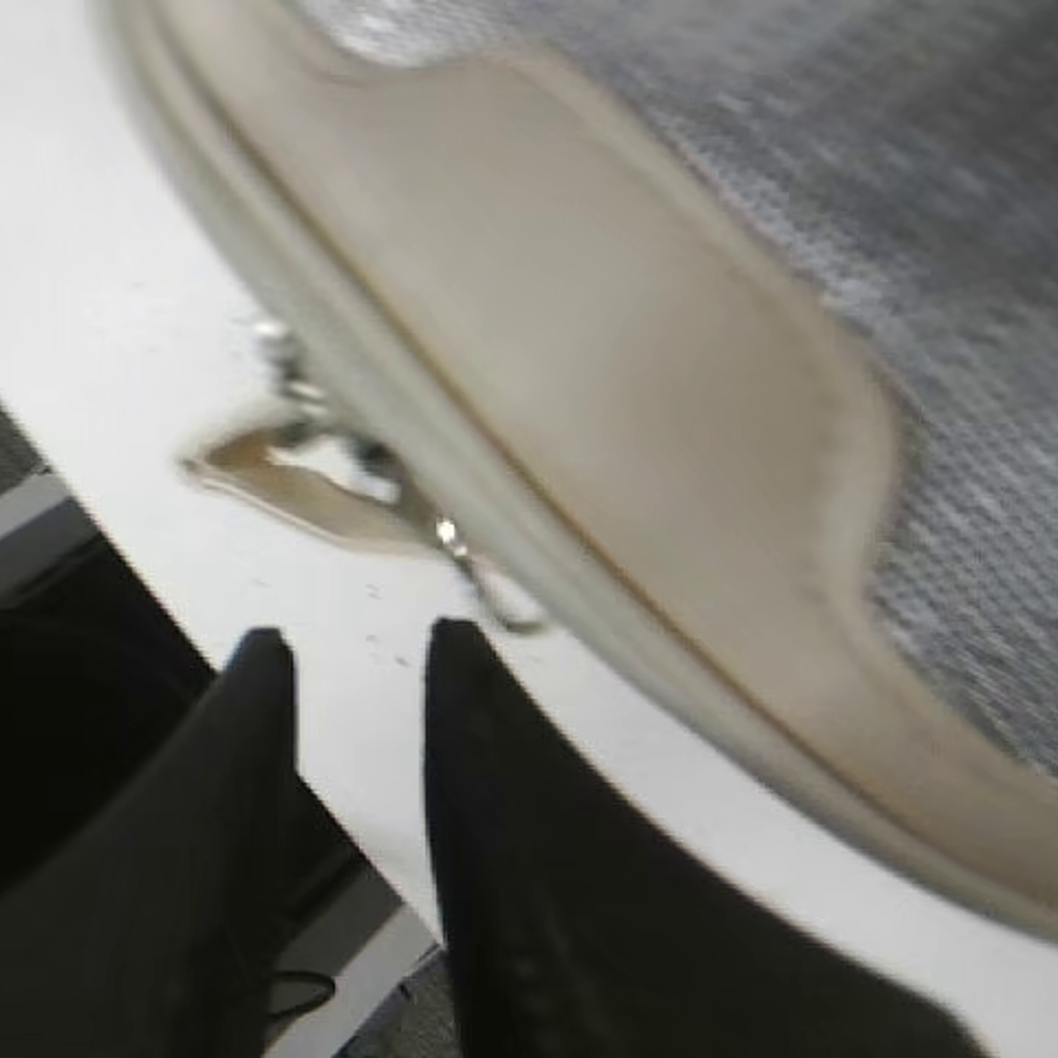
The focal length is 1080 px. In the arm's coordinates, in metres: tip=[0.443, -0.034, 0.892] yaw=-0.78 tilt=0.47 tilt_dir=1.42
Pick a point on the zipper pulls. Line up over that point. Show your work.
Zipper pulls: pixel (336, 450)
Where the gripper would land: (503, 581)
Gap right in the image: about -0.039 m
Gap up in the image: about 0.028 m
Image right, in the arm's axes = (cos(yaw), sin(yaw)) = (cos(-0.78), sin(-0.78)) = (0.711, -0.703)
Image up, in the arm's axes = (-sin(yaw), cos(yaw)) = (0.703, 0.711)
Move = gap right * image right + gap up * image up = -0.039 * (0.711, -0.703) + 0.028 * (0.703, 0.711) = (-0.008, 0.047) m
Goal = tip + move = (0.443, -0.034) + (-0.008, 0.047) = (0.435, 0.013) m
Distance to move = sqrt((-0.008)^2 + 0.047^2) = 0.048 m
Lined up already (within 0.02 m)? 0.048 >= 0.02, so no
